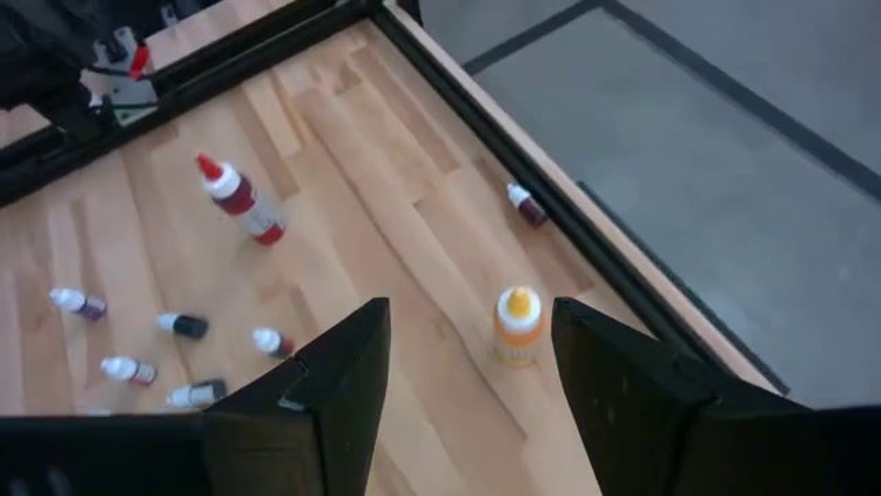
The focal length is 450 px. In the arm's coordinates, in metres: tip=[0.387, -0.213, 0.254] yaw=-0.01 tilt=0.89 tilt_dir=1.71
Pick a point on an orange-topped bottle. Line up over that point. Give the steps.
Orange-topped bottle: at (519, 324)
Spot straight below the gripper: (517, 441)
Offset right in the picture ≈ 0.009 m
Offset up in the picture ≈ 0.057 m
Picture right, in the arm's axes = (cos(yaw), sin(yaw)) = (cos(-0.01), sin(-0.01)) = (1.000, -0.010)
Picture up, in the arm's axes = (-sin(yaw), cos(yaw)) = (0.010, 1.000)
Move = offset right * picture right + offset up * picture up = 0.009 * (1.000, -0.010) + 0.057 * (0.010, 1.000) = (0.010, 0.057) m
Target = tip + move = (0.387, -0.213) + (0.010, 0.057) = (0.397, -0.156) m
Distance to move = sqrt(0.010^2 + 0.057^2) = 0.058 m
Already lined up (within 0.02 m)? 0.058 >= 0.02, so no
